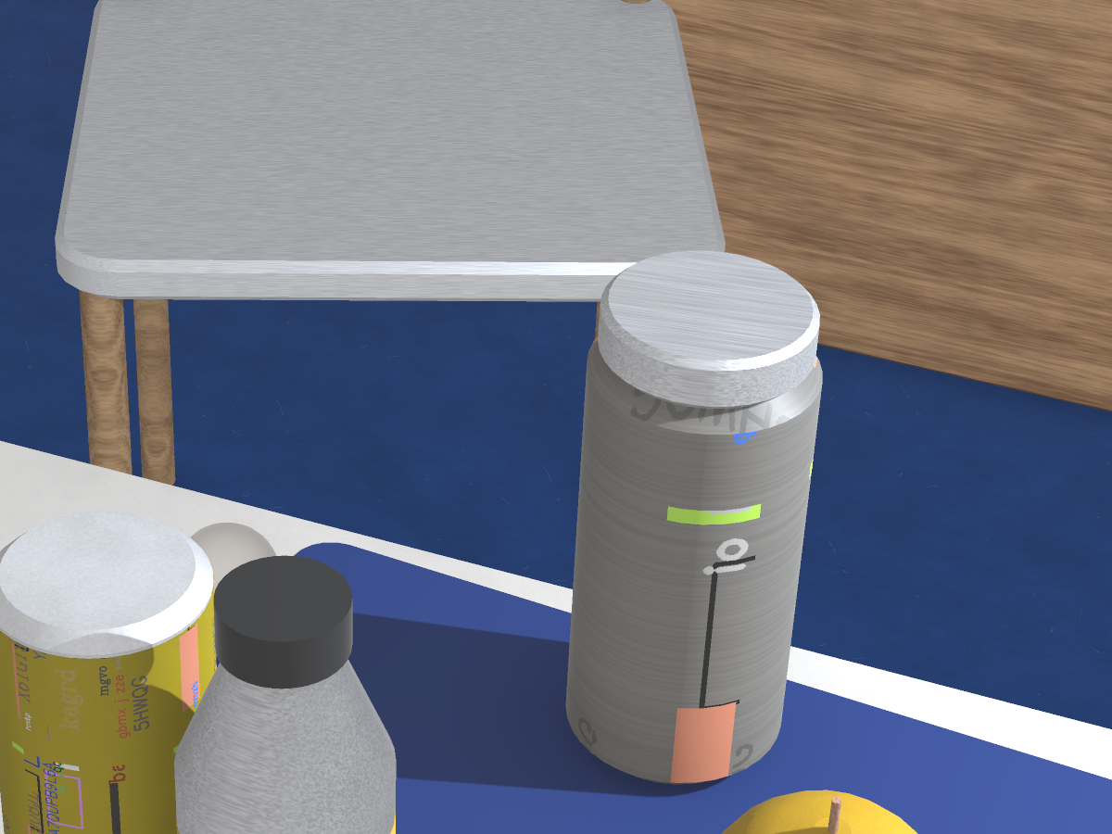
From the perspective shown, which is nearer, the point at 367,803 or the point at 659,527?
the point at 367,803

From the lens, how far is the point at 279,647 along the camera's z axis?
579 millimetres

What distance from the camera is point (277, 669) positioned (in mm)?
583

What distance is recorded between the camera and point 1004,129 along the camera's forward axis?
2.365 m

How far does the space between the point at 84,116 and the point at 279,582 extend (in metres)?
1.356

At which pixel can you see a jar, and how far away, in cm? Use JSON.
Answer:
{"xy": [691, 513], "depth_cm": 71.5}

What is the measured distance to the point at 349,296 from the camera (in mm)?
1767

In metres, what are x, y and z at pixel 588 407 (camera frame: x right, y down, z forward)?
(0.009, -0.003, 0.725)

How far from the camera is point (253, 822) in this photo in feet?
1.958

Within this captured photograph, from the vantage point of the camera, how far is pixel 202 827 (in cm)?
60.4

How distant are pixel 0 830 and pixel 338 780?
186 mm

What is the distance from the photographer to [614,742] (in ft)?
2.518

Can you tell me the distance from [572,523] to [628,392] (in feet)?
5.251

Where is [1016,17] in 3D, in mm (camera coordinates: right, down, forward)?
(389, -338, 2307)

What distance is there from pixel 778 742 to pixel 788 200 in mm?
1716

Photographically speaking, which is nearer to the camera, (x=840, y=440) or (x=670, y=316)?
(x=670, y=316)

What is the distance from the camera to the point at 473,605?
2.754 ft

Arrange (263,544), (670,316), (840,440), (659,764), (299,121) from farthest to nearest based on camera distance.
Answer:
(840,440)
(299,121)
(263,544)
(659,764)
(670,316)
